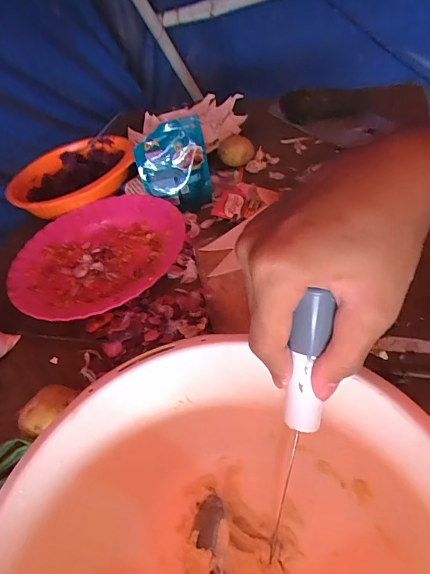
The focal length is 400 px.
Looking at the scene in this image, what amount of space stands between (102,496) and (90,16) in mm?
1176

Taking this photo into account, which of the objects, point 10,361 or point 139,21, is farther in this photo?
point 139,21

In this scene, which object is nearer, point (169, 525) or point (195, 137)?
point (169, 525)

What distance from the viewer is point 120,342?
411 mm

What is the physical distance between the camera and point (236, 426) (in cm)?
29.6

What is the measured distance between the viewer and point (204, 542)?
0.798ft

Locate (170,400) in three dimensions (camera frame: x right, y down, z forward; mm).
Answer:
(-31, 79, 281)

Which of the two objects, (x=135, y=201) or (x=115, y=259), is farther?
(x=135, y=201)

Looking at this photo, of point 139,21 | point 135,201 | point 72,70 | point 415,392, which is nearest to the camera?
point 415,392

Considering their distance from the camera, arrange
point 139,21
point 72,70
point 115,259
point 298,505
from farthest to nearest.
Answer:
point 139,21, point 72,70, point 115,259, point 298,505

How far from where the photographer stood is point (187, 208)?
55.6 cm

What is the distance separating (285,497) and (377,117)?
23.18 inches

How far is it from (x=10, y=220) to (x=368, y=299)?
854 millimetres

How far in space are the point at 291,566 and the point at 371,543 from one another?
5.1 cm

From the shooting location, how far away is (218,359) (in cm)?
27.1

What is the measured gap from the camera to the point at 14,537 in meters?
0.218

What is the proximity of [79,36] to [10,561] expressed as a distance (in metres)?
1.146

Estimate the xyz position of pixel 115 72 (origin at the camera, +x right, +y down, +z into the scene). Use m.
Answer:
(-0.287, -0.616, 1.162)

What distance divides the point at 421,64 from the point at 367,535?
149.1 centimetres

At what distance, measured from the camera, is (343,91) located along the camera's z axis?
67.2cm

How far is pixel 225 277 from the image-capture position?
1.436 ft

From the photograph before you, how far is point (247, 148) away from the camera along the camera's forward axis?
0.604 m

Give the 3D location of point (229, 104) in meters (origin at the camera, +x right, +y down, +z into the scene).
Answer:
(0.026, -0.338, 0.752)
